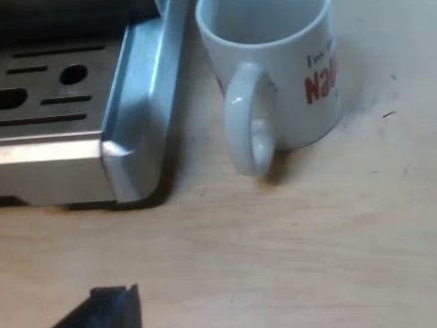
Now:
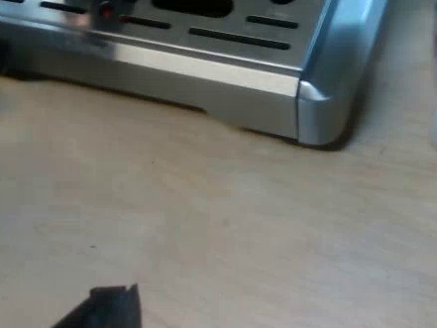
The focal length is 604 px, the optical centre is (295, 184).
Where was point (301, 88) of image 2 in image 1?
[104, 148]
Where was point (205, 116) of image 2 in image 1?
[22, 208]
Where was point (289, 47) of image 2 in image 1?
[86, 116]
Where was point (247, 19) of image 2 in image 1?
[41, 103]
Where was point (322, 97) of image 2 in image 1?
[126, 151]
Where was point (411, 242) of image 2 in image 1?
[245, 264]
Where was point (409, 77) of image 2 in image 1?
[213, 128]
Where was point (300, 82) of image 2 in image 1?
[102, 143]
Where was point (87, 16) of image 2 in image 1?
out of view
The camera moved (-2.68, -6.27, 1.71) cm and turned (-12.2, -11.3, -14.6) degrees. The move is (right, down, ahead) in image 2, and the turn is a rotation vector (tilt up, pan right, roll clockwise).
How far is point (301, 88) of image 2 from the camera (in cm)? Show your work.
Same point in image 1: (104, 148)
Lens distortion: small
Without the rotation = (104, 148) rotated by (12.2, 11.3, 14.6) degrees = (254, -13)
Disparity in y = -13 - 88 = -101 px
Pixels from centre = -13 - 184 = -197 px
Depth = (focal length * move down - pixels from centre * move ahead) / disparity = (604 * (-6.27) - (-197) * 1.71) / (-101) = (-3787.08 - (-336.87)) / (-101) = -3450.21 / (-101) = 34.2 cm
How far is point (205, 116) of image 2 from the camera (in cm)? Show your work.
Same point in image 1: (22, 208)
Lens distortion: small
Without the rotation = (22, 208) rotated by (12.2, 11.3, 14.6) degrees = (168, 29)
Disparity in y = 29 - 116 = -87 px
Pixels from centre = 29 - 184 = -155 px
Depth = (focal length * move down - pixels from centre * move ahead) / disparity = (604 * (-6.27) - (-155) * 1.71) / (-87) = (-3787.08 - (-265.05)) / (-87) = -3522.03 / (-87) = 40.5 cm
